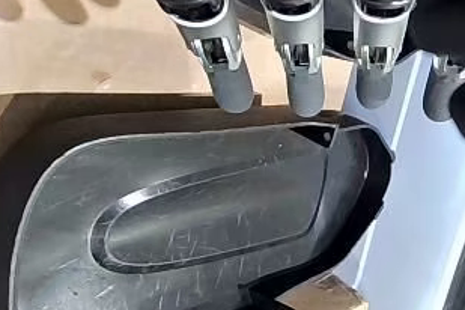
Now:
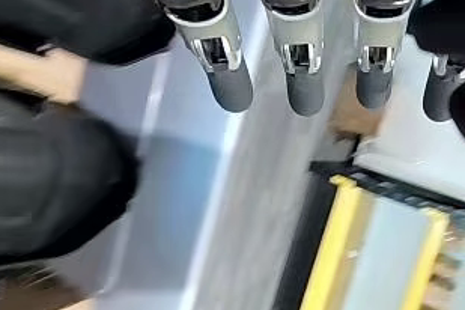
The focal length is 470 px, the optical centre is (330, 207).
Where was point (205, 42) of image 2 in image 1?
on the gripper
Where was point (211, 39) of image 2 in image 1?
on the gripper
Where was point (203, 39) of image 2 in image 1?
on the gripper
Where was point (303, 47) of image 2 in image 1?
on the gripper
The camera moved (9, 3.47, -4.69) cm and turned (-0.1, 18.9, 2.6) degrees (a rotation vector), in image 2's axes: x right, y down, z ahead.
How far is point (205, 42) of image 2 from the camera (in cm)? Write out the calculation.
In image 1: it moves with the camera, so can't triangulate
Depth ≈ 14.4 cm
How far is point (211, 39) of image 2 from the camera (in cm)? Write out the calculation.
In image 1: it moves with the camera, so can't triangulate
Depth ≈ 14.2 cm
